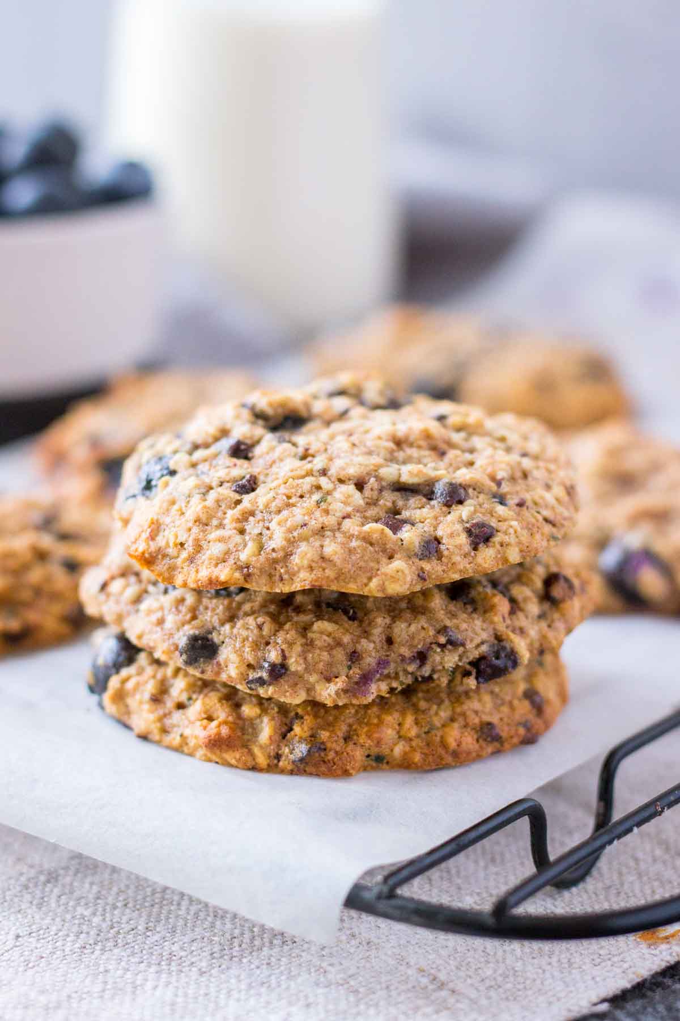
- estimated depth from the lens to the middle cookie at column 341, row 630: 272 mm
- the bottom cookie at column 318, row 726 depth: 274 mm
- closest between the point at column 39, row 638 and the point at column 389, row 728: the point at column 389, row 728
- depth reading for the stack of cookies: 263 mm
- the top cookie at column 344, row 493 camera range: 275 mm
